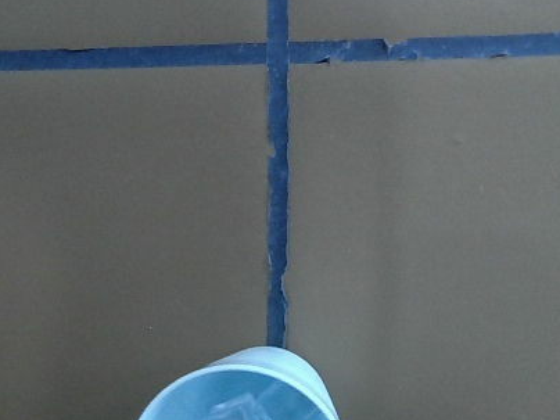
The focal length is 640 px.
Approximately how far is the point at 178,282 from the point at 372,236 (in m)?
0.09

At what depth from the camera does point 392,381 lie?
287 mm

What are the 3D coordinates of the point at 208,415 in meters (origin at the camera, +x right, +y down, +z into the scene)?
(-0.032, 0.091, 0.281)

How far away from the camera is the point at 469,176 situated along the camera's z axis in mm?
285

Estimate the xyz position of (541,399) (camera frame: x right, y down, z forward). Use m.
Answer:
(0.114, 0.083, 0.281)

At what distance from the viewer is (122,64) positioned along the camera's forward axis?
299 millimetres

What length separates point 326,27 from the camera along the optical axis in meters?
0.29

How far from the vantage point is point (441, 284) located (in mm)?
285

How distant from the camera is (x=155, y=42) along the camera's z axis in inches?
11.73

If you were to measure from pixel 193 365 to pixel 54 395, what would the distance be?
6.9cm

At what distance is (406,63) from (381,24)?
0.02 meters

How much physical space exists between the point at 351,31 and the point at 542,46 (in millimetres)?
83

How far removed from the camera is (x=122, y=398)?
0.30 metres

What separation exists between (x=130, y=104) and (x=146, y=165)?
29 mm

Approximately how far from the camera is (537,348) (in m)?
0.28

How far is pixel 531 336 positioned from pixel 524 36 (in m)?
0.13

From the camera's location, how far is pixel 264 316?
292mm

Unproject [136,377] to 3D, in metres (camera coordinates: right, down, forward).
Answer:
(-0.067, 0.079, 0.297)
